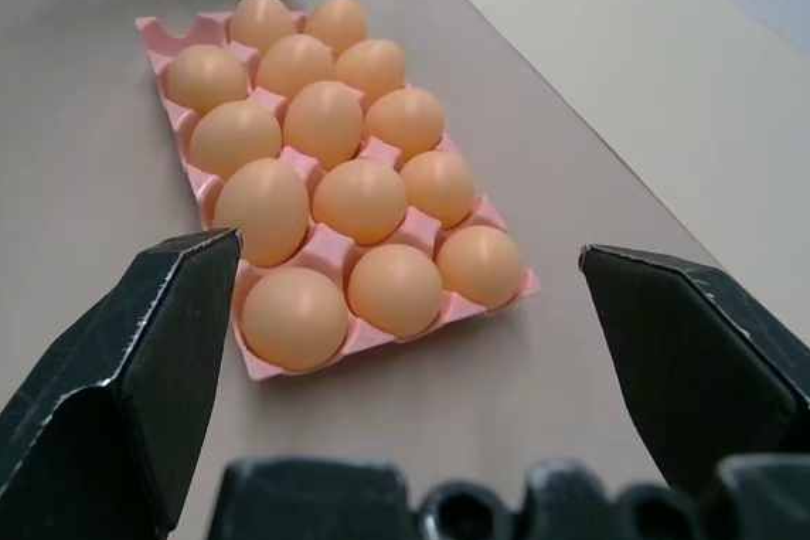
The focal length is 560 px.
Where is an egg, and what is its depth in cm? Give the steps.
Position in the image: (292, 319)
Edge pixels: (246, 299), (345, 337)
Size in pixels = sqrt((345 - 246)^2 + (337 - 299)^2) = 106 px
Physical size ≈ 4.0 cm
Distance from the camera = focal length * physical size / size in pixels = 560 * 4.0 / 106 = 21.1 cm
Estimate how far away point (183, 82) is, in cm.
26.9
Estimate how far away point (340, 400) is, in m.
0.221
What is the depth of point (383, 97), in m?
0.317
